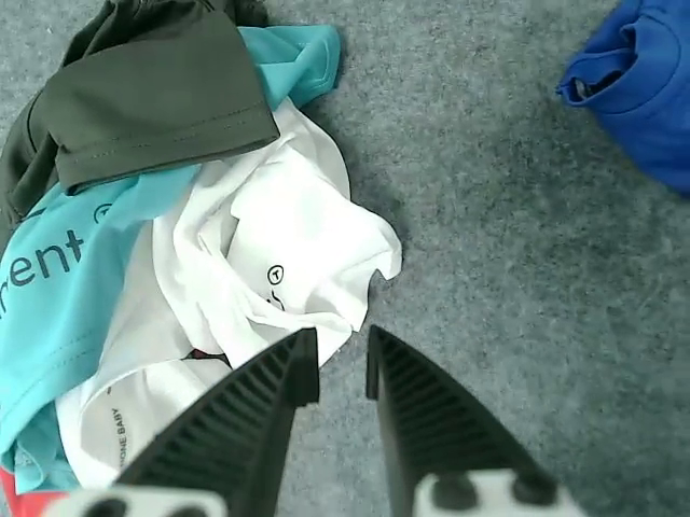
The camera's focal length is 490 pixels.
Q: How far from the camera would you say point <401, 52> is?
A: Roughly 290mm.
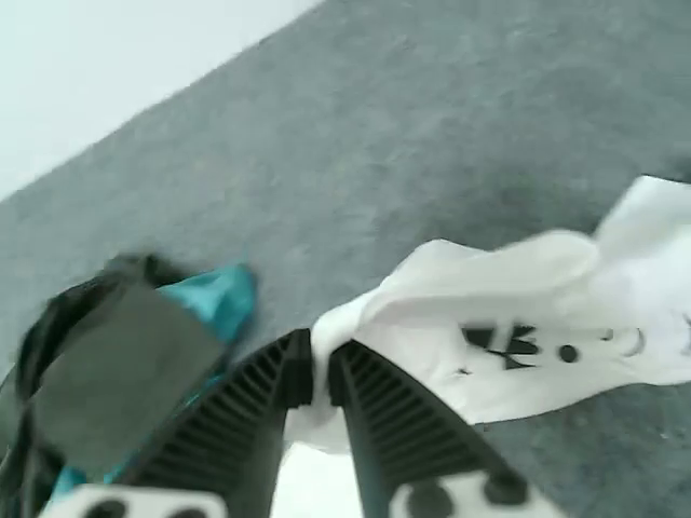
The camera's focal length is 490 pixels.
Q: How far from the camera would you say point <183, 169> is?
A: Roughly 404mm.
